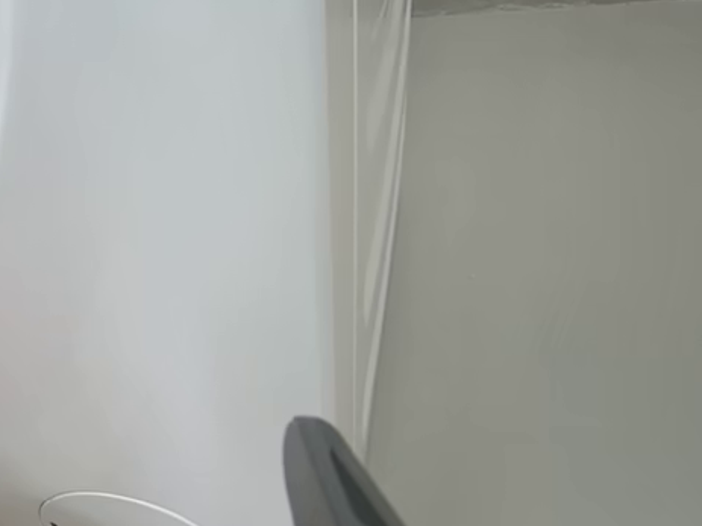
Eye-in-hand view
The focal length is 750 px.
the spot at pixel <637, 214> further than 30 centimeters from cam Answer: Yes.
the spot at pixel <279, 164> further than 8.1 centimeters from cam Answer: Yes.
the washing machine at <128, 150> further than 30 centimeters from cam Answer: No.
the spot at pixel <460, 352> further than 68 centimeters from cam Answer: No.
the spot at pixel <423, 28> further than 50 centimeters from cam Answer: Yes.
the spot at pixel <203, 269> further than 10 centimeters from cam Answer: Yes.
